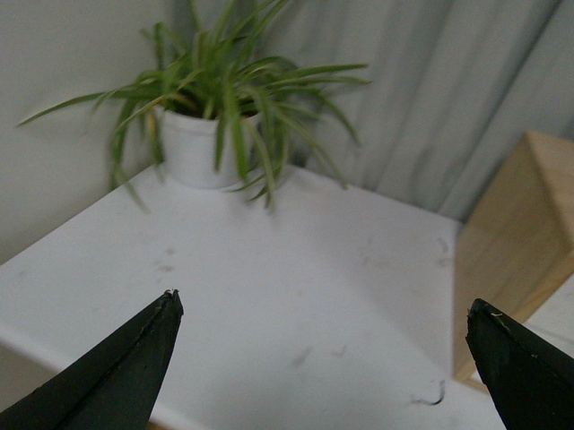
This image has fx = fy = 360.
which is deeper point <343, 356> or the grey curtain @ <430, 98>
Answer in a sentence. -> When point <343, 356> and the grey curtain @ <430, 98> are compared by camera distance, the farther is the grey curtain @ <430, 98>.
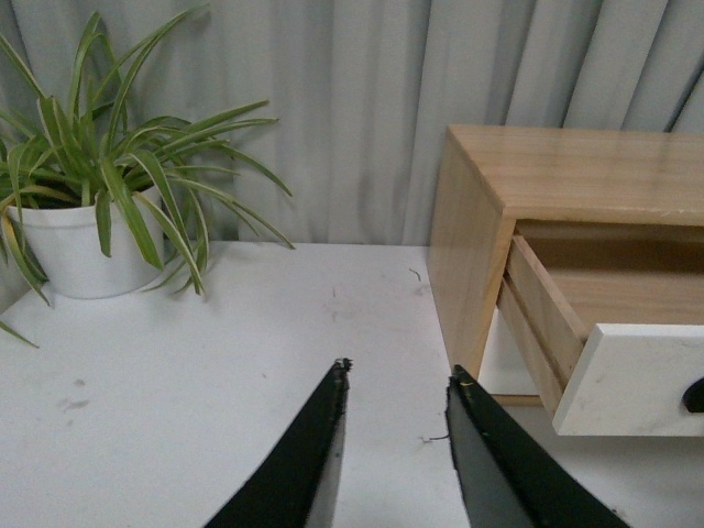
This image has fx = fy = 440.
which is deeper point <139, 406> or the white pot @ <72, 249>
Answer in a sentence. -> When point <139, 406> and the white pot @ <72, 249> are compared by camera distance, the farther is the white pot @ <72, 249>.
